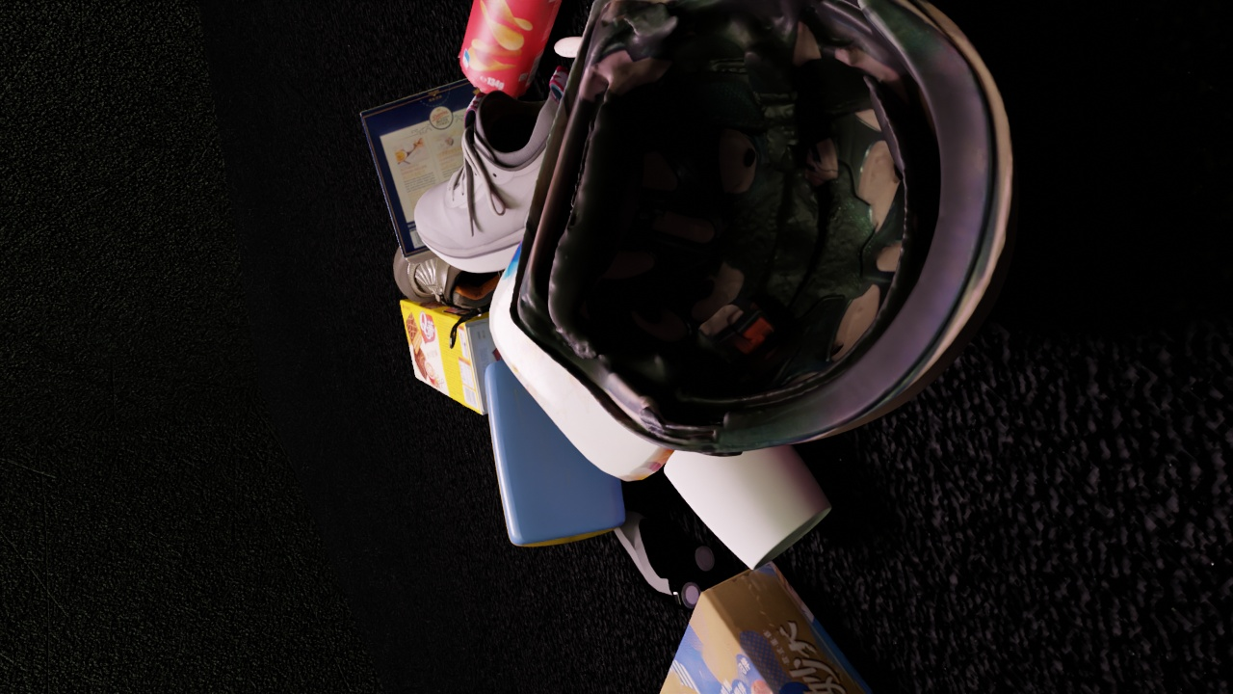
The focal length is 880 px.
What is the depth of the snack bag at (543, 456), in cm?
81.0
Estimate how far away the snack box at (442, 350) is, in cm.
107.4
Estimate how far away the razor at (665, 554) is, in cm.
77.8
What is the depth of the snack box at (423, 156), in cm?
82.1
